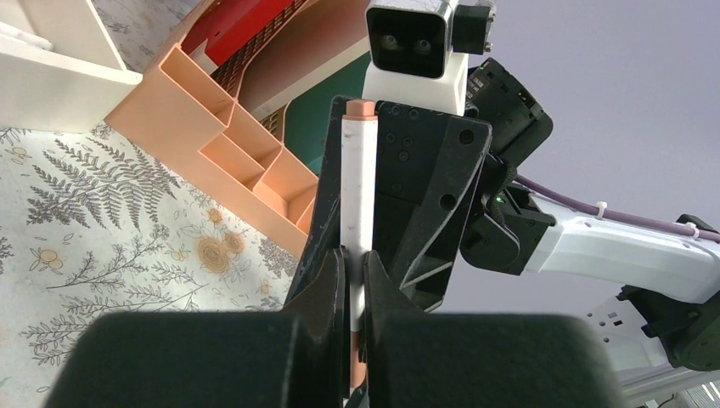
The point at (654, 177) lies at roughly 63.9 cm from the camera.
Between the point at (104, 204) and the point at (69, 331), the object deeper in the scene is the point at (104, 204).
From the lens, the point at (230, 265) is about 41.4 cm away.
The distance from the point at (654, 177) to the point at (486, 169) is 56.0 cm.
